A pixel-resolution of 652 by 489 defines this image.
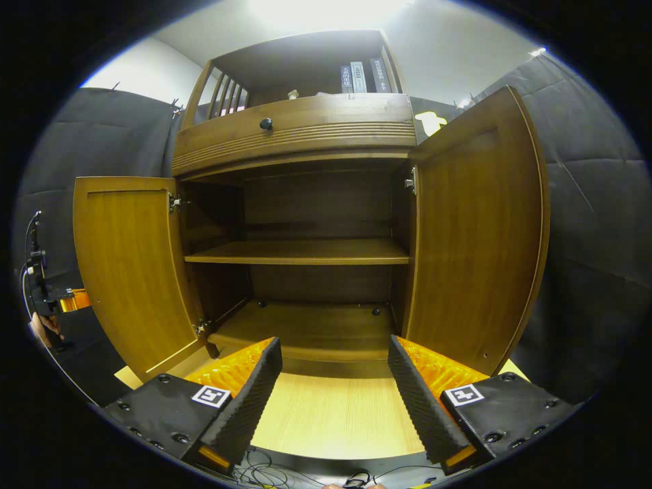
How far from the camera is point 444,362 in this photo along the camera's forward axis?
0.092 metres

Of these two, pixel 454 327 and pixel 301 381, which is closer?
pixel 454 327

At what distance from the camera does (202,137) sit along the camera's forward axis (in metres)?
0.385

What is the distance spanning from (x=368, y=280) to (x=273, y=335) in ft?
1.314

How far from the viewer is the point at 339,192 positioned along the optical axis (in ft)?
2.367

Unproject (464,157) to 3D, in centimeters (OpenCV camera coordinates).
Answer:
(13.9, -10.2, 17.1)

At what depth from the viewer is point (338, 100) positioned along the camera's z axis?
343 mm

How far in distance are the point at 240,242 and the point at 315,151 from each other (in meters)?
0.486

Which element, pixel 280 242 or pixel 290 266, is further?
pixel 290 266

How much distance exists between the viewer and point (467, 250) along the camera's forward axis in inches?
7.39

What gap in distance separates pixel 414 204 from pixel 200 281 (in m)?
0.587

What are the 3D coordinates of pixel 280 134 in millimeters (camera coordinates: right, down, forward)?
(-91, -243, 365)

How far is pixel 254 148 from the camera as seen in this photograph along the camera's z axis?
37.4 cm

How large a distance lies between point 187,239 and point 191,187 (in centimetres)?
15.8

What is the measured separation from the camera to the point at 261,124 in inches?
13.78

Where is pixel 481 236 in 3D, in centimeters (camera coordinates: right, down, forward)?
(14.1, -1.0, 16.0)

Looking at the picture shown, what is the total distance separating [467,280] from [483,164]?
0.131 m

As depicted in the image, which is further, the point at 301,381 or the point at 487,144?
the point at 301,381

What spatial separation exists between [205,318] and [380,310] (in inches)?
23.34

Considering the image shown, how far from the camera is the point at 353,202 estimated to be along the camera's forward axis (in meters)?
0.720

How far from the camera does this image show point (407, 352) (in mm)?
111

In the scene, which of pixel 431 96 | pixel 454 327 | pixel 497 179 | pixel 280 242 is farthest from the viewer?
pixel 431 96

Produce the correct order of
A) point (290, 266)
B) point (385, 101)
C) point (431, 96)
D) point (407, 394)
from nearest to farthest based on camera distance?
point (407, 394)
point (385, 101)
point (290, 266)
point (431, 96)
